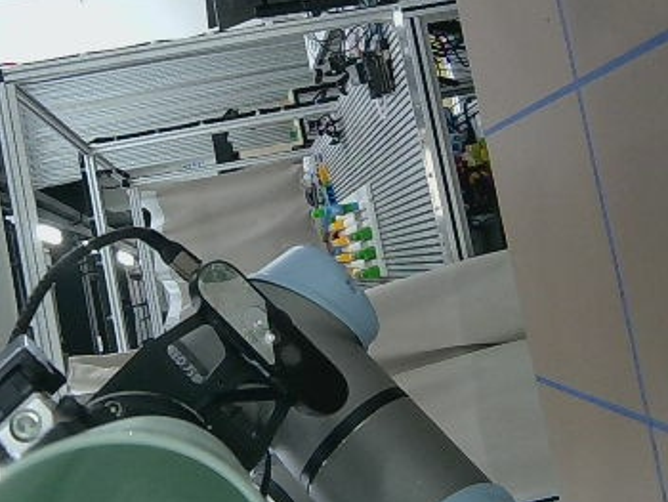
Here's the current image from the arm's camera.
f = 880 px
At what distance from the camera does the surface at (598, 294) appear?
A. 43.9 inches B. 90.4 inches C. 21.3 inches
A.
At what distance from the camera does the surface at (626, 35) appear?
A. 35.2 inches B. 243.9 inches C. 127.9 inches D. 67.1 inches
A.
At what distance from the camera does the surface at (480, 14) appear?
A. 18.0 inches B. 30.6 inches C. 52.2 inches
C.
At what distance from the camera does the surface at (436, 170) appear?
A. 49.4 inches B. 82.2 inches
B.
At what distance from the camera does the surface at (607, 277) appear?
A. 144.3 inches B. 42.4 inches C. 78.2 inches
B.
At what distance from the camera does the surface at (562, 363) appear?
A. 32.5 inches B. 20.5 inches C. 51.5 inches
C.
